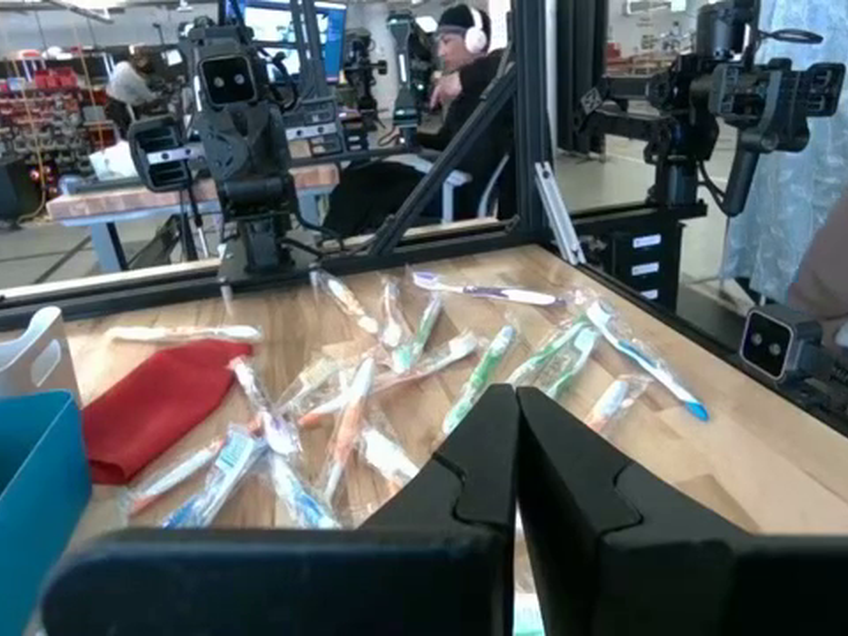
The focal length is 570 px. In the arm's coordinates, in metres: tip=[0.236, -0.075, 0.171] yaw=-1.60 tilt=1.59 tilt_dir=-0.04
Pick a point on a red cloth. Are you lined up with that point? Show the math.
Red cloth: at (170, 391)
Spot straight below the gripper: below the picture
Gap right in the picture ≈ -0.263 m
Gap up in the picture ≈ 0.333 m
Picture right, in the arm's axes = (cos(yaw), sin(yaw)) = (cos(-1.60), sin(-1.60)) = (-0.029, -1.000)
Picture up, in the arm's axes = (-sin(yaw), cos(yaw)) = (1.000, -0.029)
Move = gap right * picture right + gap up * picture up = -0.263 * (-0.029, -1.000) + 0.333 * (1.000, -0.029) = (0.341, 0.253) m
New position = tip + move = (0.236, -0.075) + (0.341, 0.253) = (0.577, 0.178) m
Length of the move = sqrt(0.341^2 + 0.253^2) = 0.425 m
Lined up (within 0.02 m)? 0.425 >= 0.02, so no
